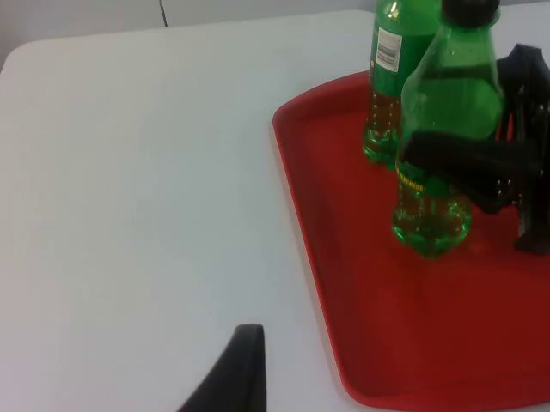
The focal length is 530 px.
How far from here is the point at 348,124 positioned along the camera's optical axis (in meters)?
0.587

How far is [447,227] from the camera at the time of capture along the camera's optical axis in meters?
0.437

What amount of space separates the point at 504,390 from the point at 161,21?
0.606m

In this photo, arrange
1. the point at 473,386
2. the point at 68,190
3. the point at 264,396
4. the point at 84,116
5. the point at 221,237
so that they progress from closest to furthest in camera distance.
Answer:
the point at 264,396
the point at 473,386
the point at 221,237
the point at 68,190
the point at 84,116

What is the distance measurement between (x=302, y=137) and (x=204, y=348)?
0.854 ft

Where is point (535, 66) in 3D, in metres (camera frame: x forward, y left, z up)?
(0.362, -0.175, 0.102)

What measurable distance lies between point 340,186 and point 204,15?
0.349 m

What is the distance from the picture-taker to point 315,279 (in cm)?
44.0

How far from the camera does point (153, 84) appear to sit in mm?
647

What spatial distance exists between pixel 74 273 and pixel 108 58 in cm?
33.5

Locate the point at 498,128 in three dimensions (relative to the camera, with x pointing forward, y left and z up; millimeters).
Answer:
(359, -149, 59)

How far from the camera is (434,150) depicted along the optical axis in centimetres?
33.3

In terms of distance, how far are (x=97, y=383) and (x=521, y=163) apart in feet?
1.105

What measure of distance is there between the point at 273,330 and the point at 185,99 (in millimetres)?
321

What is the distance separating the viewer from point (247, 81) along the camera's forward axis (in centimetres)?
64.3

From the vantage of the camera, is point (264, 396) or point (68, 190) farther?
point (68, 190)

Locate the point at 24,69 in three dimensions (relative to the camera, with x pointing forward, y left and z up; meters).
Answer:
(0.678, 0.323, 0.187)

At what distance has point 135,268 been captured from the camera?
0.474 meters

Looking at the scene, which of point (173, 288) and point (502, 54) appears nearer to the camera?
point (173, 288)

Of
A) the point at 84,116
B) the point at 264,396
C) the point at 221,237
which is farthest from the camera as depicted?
the point at 84,116

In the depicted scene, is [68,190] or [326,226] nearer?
[326,226]

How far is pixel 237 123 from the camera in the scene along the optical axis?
1.954 ft

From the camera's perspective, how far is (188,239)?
492 millimetres
